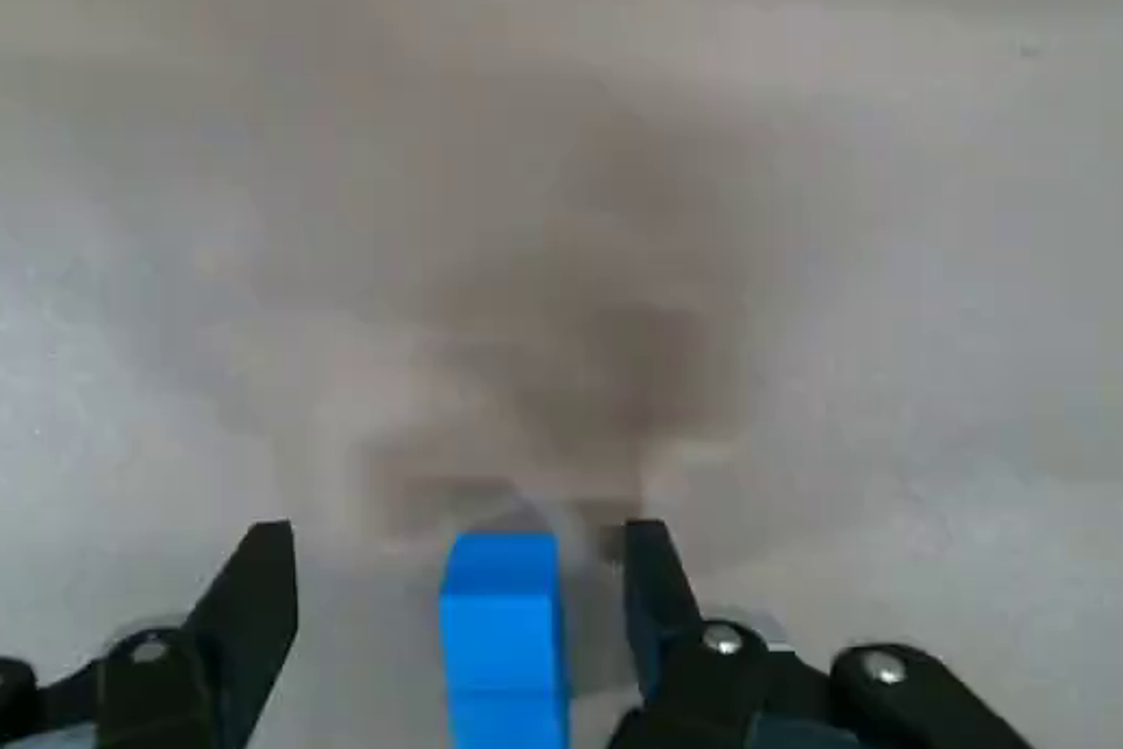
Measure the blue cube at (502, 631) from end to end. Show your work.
Actual size ≈ 2.6 cm
Opposite edges: (496, 535), (506, 693)
Size in the image = √((506 - 496)² + (693 - 535)²) = 158 px
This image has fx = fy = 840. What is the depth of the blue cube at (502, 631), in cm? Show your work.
Depth = focal length · actual size / size in the image = 840 · 2.6 / 158 = 13.8 cm
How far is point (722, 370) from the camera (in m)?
0.147
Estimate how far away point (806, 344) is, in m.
0.144
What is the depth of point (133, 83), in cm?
14.9
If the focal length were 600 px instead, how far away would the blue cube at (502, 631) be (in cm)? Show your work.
Depth = focal length · actual size / size in the image = 600 · 2.6 / 158 = 9.9 cm
